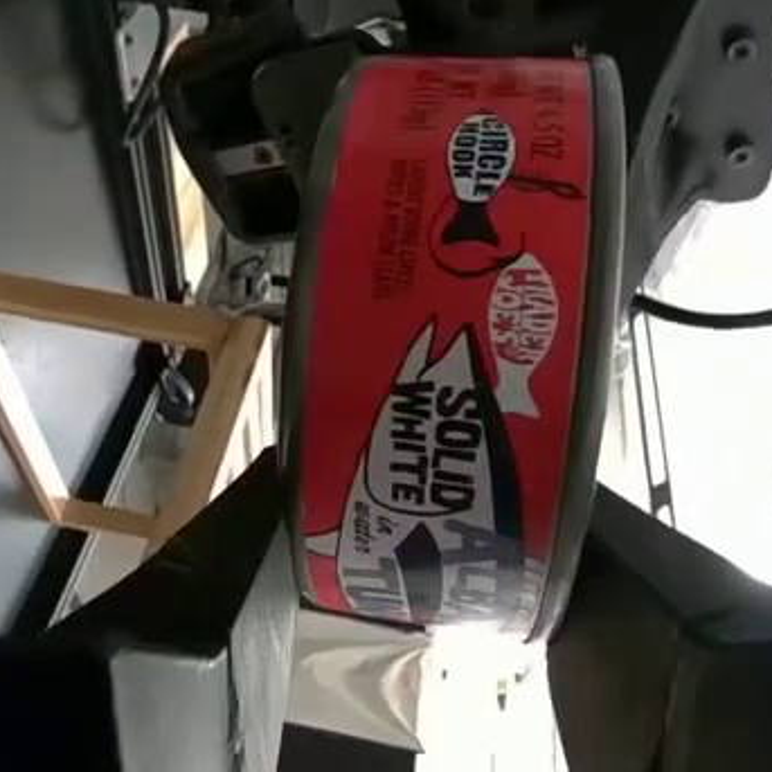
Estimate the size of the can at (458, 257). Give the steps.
Physical size ≈ 7.0 cm
Edges: (416, 625), (482, 59)
Size in pixels = √((482 − 416)² + (625 − 59)²) = 570 px
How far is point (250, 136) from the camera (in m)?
0.202
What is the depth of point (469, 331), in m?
0.079
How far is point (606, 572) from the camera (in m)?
0.073
